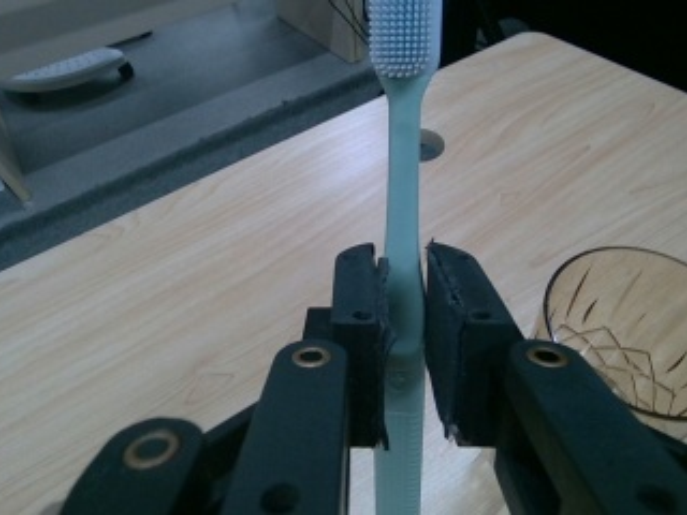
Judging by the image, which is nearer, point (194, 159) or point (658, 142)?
point (658, 142)

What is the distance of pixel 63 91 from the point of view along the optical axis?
5.592 feet

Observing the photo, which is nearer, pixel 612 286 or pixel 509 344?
pixel 509 344

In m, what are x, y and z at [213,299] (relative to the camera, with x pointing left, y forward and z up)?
(0.090, 0.326, -0.029)

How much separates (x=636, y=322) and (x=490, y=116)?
0.271 meters

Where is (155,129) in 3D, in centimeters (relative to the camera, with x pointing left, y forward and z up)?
(60.3, 150.7, 41.1)

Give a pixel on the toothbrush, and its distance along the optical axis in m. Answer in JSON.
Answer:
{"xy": [400, 183], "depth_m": 0.099}

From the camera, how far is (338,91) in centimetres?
157.2

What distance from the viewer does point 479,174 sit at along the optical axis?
385 millimetres

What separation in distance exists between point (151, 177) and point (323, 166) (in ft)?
3.636

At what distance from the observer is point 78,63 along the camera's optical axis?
5.271 feet

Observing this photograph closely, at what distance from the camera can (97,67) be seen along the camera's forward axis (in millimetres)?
1625

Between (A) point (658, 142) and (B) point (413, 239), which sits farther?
(A) point (658, 142)

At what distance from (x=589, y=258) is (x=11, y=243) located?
4.693 ft

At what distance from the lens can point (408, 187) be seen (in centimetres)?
9.9

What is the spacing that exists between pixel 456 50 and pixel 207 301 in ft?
4.388

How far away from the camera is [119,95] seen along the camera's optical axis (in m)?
1.662

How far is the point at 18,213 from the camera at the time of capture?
129.0cm
